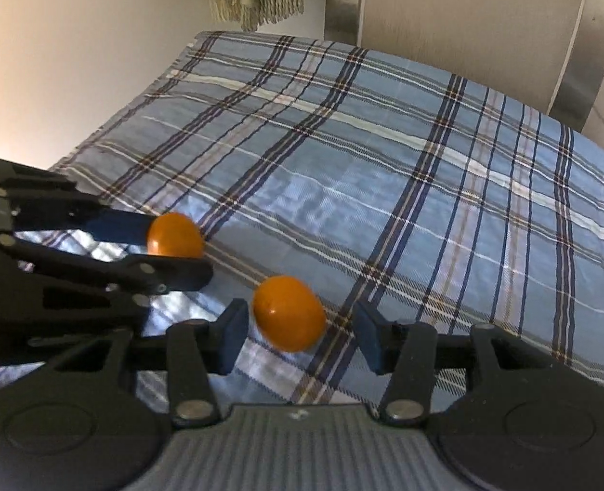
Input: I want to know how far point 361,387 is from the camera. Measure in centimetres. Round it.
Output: approximately 16 cm
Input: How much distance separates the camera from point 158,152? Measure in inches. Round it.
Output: approximately 11 in
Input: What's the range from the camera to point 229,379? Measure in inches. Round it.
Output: approximately 6 in
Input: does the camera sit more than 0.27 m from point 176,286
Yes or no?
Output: no
